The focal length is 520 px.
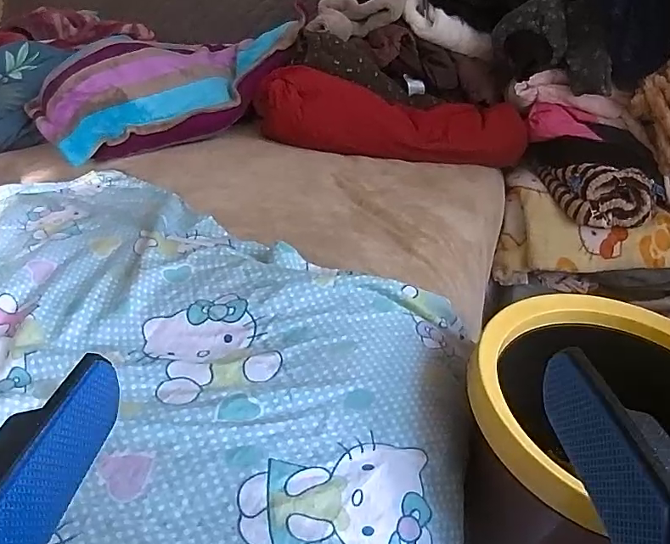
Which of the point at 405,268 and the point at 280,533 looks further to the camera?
the point at 405,268

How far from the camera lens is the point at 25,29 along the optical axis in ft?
3.714

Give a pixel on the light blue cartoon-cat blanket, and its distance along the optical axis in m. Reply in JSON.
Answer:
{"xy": [190, 325], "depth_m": 0.405}

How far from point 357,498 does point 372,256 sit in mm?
321

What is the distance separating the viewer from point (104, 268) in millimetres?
447

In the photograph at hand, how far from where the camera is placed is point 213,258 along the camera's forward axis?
48.6 centimetres

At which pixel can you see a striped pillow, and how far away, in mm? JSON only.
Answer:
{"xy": [148, 96], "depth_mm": 773}

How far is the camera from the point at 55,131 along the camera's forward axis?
0.692 meters

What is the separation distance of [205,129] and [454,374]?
25.71 inches

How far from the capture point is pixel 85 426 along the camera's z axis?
0.310 ft

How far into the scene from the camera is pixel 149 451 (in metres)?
0.282

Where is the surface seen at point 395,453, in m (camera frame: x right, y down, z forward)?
(0.038, 0.116, 0.317)

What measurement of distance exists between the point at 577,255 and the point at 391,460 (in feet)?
2.414

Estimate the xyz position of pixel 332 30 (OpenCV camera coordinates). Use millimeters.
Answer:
(-4, -486, 979)

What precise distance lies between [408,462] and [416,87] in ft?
2.871

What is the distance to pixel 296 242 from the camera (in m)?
0.577

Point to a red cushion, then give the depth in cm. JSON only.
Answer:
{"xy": [394, 121], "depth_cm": 90.5}

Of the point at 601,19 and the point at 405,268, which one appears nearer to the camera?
the point at 405,268

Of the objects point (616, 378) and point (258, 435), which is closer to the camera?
point (258, 435)

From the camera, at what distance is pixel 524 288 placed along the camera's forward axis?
0.947 m
